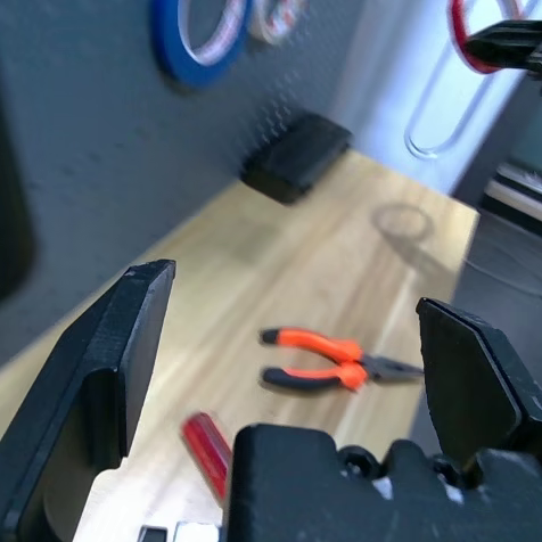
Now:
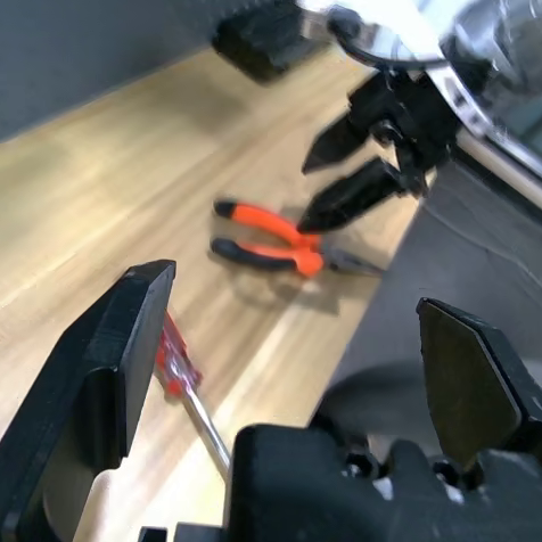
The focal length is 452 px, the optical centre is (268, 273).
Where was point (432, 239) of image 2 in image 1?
[481, 294]
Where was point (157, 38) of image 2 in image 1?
[195, 193]
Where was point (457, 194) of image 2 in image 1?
[498, 243]
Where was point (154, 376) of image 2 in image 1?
hidden
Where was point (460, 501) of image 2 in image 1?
on the gripper
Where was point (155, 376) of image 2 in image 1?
hidden
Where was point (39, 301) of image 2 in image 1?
hidden
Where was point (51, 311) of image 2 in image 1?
[132, 462]
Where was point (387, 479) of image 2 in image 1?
on the gripper
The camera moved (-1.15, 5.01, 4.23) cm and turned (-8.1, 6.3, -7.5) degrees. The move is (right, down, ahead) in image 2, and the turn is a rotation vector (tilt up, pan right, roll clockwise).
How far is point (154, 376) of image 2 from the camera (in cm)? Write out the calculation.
In image 1: hidden, so can't triangulate
Depth ≈ 27.7 cm
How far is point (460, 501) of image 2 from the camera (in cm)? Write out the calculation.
In image 1: it moves with the camera, so can't triangulate
Depth ≈ 6.0 cm
